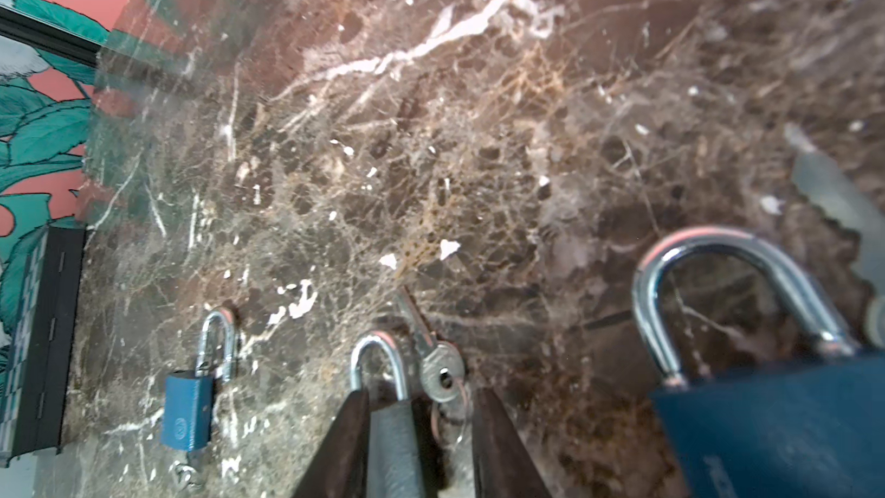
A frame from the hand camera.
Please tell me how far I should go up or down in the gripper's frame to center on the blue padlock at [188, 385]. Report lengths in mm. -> down: 93 millimeters
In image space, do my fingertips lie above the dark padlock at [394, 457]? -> yes
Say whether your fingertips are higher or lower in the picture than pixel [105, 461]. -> higher
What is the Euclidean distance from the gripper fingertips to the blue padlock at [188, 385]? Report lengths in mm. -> 177 millimeters
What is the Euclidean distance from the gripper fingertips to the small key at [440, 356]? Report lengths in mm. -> 27 millimeters
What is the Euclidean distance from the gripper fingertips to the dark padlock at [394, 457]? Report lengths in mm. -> 32 millimeters
